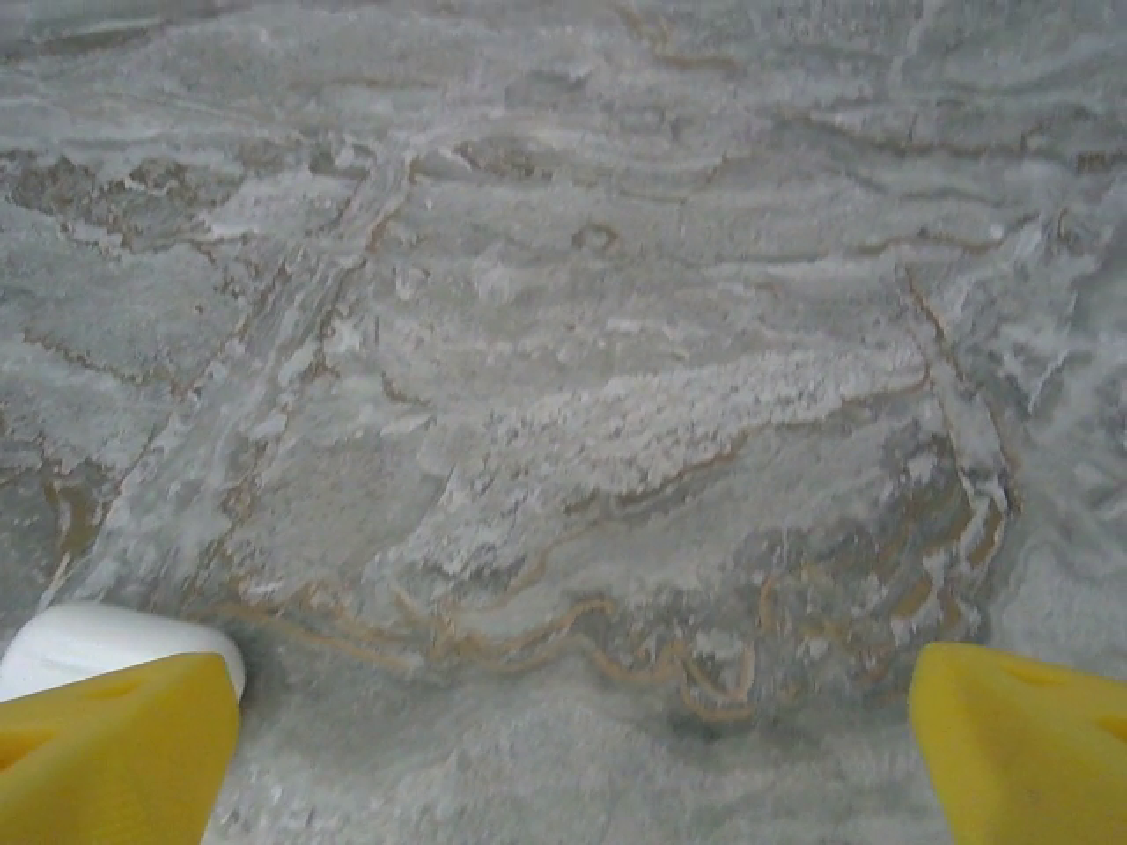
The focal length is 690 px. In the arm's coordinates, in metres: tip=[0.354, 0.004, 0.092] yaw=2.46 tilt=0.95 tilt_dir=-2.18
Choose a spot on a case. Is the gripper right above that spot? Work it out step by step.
Case: at (95, 631)
Spot straight below the gripper: (608, 731)
Gap right in the image ≈ -0.122 m
Gap up in the image ≈ 0.023 m
Image right, in the arm's axes = (cos(yaw), sin(yaw)) = (cos(2.46), sin(2.46)) = (-0.777, 0.630)
Image up, in the arm's axes = (-sin(yaw), cos(yaw)) = (-0.630, -0.777)
Move = gap right · image right + gap up · image up = -0.122 · (-0.777, 0.630) + 0.023 · (-0.630, -0.777) = (0.080, -0.095) m
Target = tip + move = (0.354, 0.004) + (0.080, -0.095) = (0.434, -0.091) m
Length of the move = √(0.080² + (-0.095)²) = 0.124 m
Lined up (within 0.02 m)? 0.124 ≥ 0.02, so no
